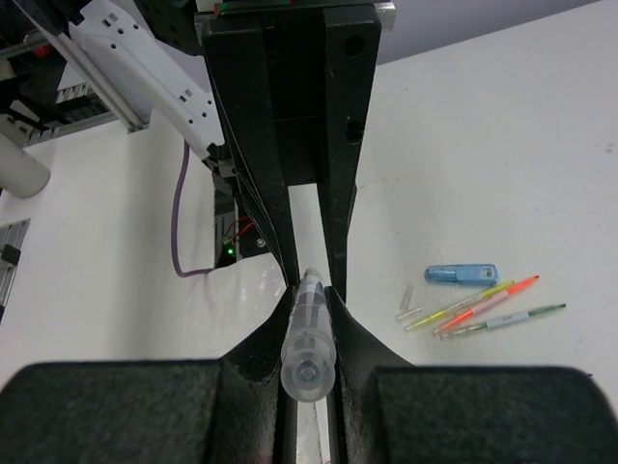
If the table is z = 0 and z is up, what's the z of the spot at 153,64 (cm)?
It's 24.6 cm up.
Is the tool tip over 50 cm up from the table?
No
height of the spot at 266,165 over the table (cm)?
It's 35.9 cm up.
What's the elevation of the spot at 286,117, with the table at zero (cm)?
Its height is 36.5 cm.
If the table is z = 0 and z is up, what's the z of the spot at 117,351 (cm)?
Its height is 0.0 cm.
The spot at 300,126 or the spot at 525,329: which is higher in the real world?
The spot at 300,126 is higher.
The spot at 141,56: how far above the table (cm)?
Its height is 25.7 cm.
